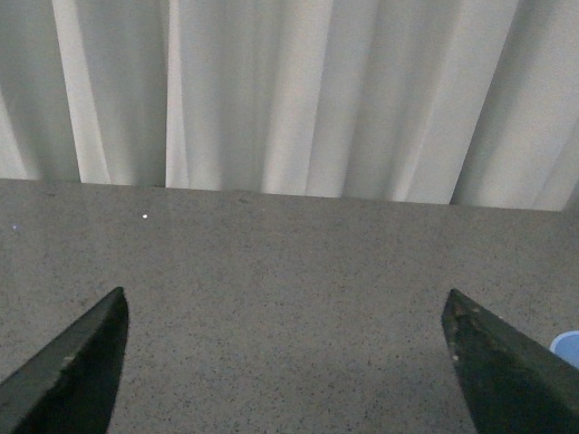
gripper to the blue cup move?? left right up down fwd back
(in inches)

right: 9.4 in, down: 7.1 in, forward: 6.0 in

